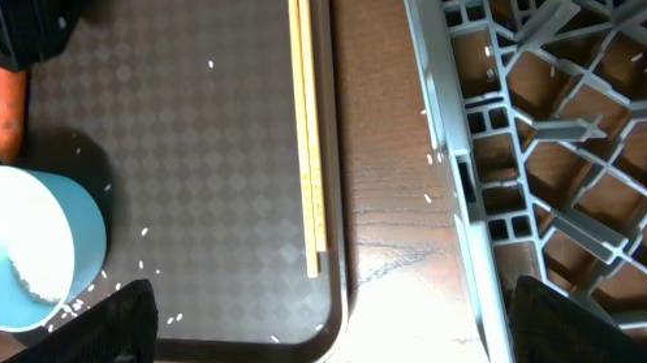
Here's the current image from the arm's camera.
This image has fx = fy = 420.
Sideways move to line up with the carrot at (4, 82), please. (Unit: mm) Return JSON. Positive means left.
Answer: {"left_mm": 260}
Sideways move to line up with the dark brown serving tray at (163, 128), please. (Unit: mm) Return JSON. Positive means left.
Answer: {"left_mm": 132}
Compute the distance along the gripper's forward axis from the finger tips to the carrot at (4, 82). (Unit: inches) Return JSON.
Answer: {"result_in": 9.7}
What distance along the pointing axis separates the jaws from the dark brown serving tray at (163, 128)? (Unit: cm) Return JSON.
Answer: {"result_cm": 22.6}
